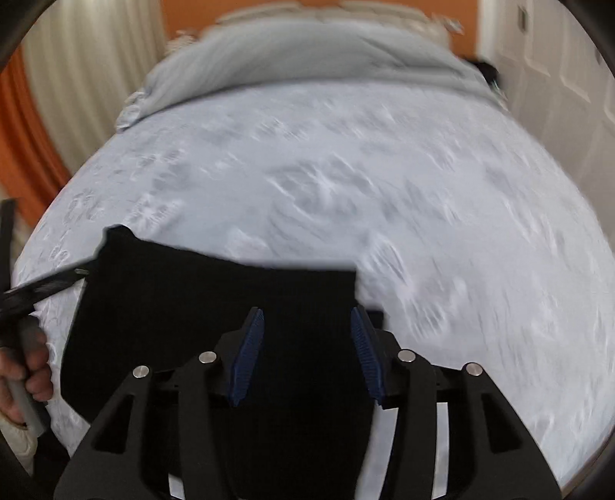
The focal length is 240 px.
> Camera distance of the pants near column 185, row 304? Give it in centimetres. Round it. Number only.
19
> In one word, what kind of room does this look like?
Bedroom
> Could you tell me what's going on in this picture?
A gripper with blue-lined fingers is over a piece of black clothing spread on a pale patterned bed, with a hand and another dark gripper visible at the left.
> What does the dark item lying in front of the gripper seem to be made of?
Some kind of fabric
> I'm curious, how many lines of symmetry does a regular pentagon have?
A regular pentagon has five lines of symmetry.
